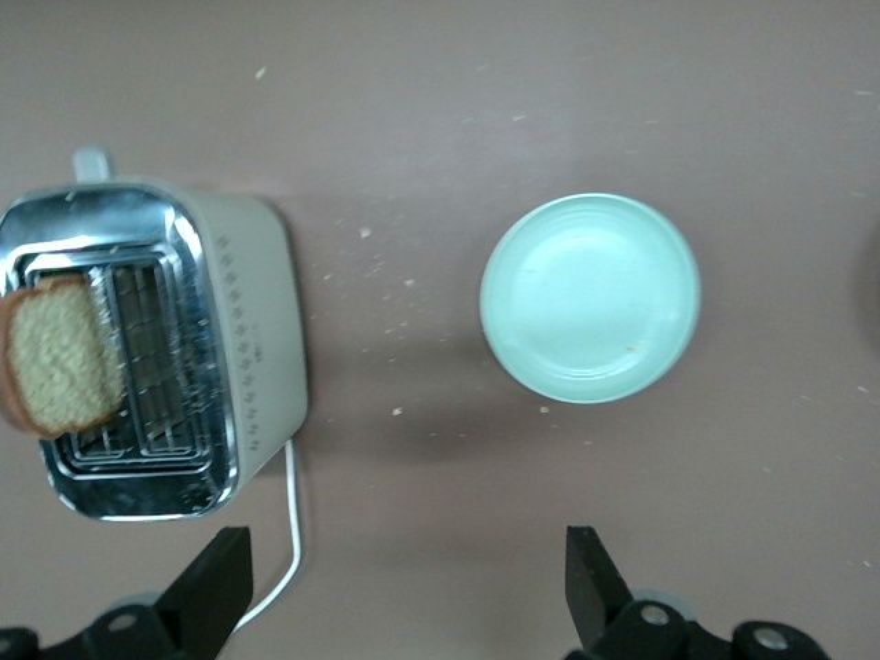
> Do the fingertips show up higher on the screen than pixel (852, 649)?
yes
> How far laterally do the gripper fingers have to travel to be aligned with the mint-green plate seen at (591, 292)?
0.153 m right
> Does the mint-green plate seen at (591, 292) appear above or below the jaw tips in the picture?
above
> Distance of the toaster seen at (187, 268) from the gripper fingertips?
0.276 m
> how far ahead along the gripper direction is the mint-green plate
0.360 m
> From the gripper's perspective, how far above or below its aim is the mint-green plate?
0.073 m up
